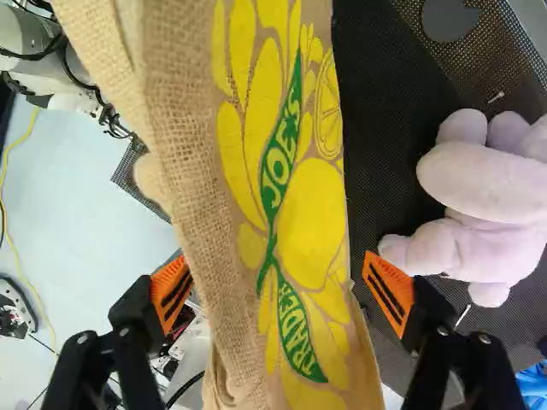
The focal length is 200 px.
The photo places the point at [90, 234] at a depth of 1.21 metres.
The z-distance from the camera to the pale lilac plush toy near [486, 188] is 0.22 metres.
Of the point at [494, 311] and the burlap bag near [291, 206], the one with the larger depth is the point at [494, 311].
